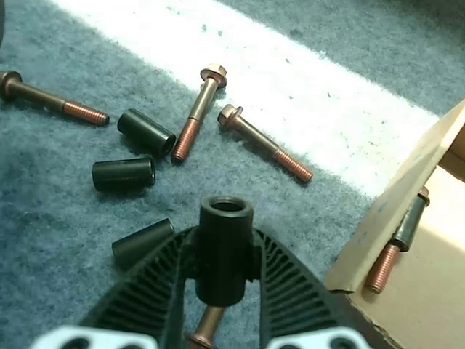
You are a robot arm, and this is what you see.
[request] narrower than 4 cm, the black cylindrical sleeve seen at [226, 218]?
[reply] Yes
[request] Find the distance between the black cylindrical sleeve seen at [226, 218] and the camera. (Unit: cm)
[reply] 11.2 cm
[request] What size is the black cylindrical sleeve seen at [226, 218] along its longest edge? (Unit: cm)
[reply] 4.1 cm
